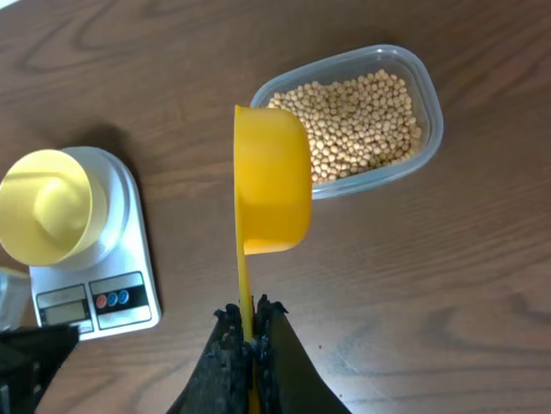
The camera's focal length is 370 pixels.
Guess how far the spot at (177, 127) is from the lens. 43.5 cm
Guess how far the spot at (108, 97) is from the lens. 45.5 cm
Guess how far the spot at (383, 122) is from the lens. 35.4 cm
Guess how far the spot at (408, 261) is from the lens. 37.8 cm
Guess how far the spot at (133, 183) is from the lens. 41.4 cm
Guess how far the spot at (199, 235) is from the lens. 41.4 cm
